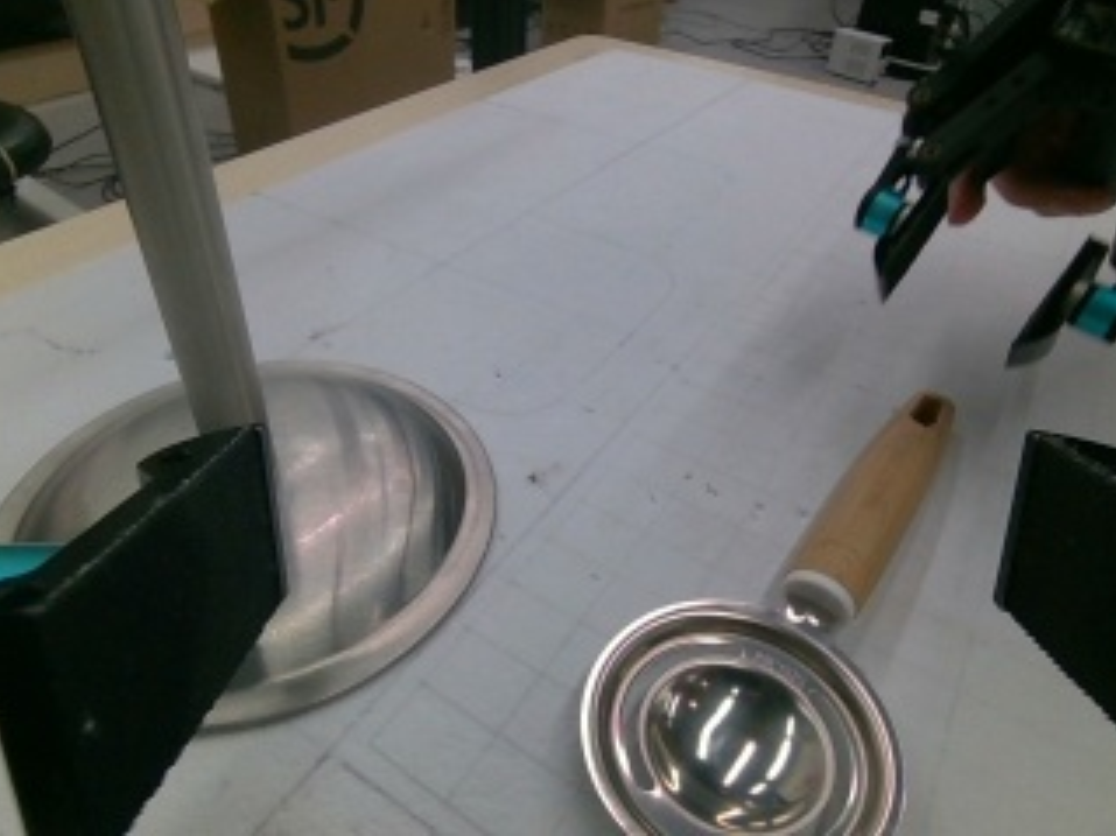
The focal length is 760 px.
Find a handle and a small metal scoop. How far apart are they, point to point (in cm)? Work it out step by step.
Handle: at (855, 533), depth: about 21.6 cm
Small metal scoop: at (736, 729), depth: about 18.6 cm
Difference in the image plane: about 6.0 cm
Depth difference = 21.6 - 18.6 = 3.0 cm
Distance = sqrt(difference in the image plane^2 + depth difference^2) = sqrt(6.0^2 + 3.0^2) = 6.7 cm
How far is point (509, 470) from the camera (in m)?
0.256
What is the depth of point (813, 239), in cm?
40.7
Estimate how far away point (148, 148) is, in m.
0.161
